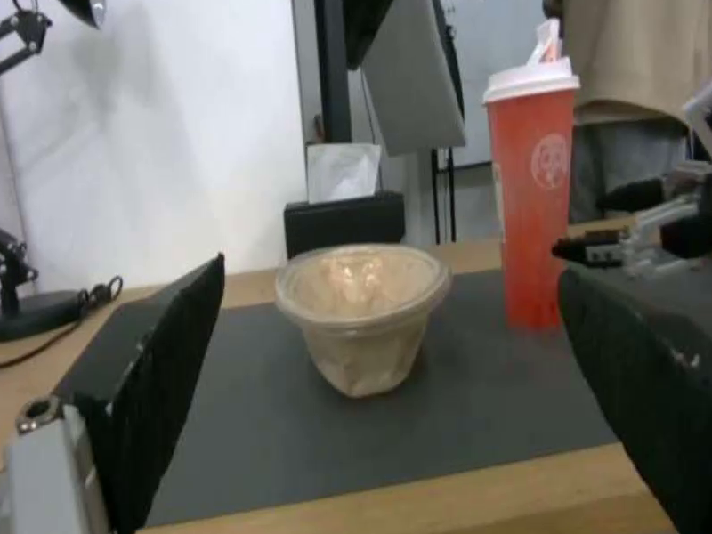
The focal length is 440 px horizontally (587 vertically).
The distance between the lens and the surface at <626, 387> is 96 millimeters.
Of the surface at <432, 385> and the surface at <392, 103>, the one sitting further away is the surface at <392, 103>.
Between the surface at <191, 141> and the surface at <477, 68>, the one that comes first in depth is the surface at <191, 141>.
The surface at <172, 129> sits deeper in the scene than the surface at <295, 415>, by 465 millimeters.
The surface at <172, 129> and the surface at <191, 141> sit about 39 millimeters from each other.
